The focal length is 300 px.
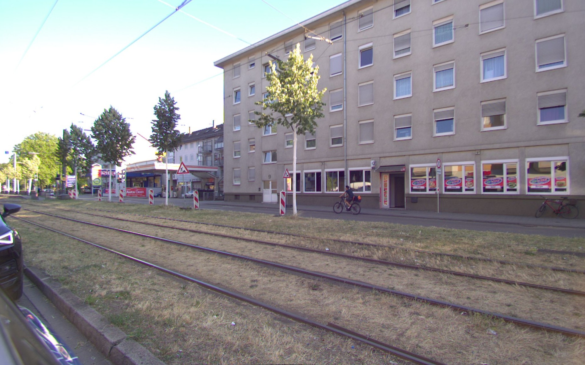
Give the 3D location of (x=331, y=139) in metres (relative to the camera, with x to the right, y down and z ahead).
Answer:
(3.43, -3.23, 23.88)

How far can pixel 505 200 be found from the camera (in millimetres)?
16428

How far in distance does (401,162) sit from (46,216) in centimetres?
2134

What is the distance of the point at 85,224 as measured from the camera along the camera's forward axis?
12572mm

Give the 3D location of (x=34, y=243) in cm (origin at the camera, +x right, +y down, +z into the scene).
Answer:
(-621, 148, 744)

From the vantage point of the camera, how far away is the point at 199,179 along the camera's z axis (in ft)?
202

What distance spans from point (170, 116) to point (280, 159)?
1025 cm

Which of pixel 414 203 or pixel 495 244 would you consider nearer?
pixel 495 244

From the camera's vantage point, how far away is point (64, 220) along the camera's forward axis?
14687mm

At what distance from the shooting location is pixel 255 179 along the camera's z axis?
29.1 m

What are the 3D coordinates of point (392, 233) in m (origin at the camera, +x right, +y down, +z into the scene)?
(3.04, 1.47, 8.80)

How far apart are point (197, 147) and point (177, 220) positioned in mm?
53277

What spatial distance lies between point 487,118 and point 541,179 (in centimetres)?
525

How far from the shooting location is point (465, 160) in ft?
58.2

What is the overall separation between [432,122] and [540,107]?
5.17m

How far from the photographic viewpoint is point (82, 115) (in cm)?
1788

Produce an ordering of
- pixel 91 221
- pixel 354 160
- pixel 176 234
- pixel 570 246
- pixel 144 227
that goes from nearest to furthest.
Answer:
1. pixel 570 246
2. pixel 176 234
3. pixel 144 227
4. pixel 91 221
5. pixel 354 160

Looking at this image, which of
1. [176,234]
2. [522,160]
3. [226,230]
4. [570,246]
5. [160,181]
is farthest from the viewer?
[160,181]

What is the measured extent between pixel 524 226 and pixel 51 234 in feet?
57.1

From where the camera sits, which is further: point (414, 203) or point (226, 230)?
point (414, 203)

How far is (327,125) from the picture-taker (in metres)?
23.8

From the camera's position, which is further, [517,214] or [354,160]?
[354,160]

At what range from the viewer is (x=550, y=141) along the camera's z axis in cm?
1520
